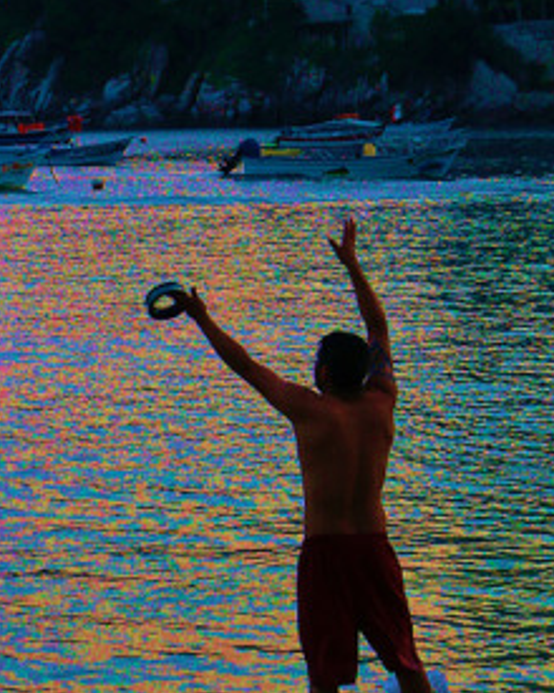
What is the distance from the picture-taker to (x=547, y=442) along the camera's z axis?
1498 cm

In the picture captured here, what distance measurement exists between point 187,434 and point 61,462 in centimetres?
168

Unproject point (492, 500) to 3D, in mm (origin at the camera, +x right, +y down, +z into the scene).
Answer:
(1637, 1169, 12745)

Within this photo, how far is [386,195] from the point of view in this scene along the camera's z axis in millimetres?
63991

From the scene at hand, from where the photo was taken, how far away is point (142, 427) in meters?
16.1

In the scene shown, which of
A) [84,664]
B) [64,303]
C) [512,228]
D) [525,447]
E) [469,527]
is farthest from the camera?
[512,228]

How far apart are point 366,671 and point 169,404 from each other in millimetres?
8961

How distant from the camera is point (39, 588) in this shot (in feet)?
34.1

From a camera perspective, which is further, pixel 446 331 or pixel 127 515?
pixel 446 331

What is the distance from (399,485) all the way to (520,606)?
11.7 feet

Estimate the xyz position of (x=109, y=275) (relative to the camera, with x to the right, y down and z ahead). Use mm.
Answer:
(-3371, -1419, 33229)

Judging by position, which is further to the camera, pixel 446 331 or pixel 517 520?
pixel 446 331

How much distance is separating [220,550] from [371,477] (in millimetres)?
4482

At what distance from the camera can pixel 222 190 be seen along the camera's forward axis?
223ft

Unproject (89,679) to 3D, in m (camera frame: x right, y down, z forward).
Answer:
(-0.98, 1.73, 8.62)

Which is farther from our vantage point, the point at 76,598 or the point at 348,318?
the point at 348,318

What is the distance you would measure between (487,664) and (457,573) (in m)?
1.87

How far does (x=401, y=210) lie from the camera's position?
178 feet

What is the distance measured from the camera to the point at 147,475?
13.9 m

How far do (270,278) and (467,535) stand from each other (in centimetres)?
2046

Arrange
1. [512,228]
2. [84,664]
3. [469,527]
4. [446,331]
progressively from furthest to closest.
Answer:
[512,228], [446,331], [469,527], [84,664]

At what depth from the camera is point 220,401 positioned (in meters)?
17.7

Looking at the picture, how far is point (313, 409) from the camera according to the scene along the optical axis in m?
6.88
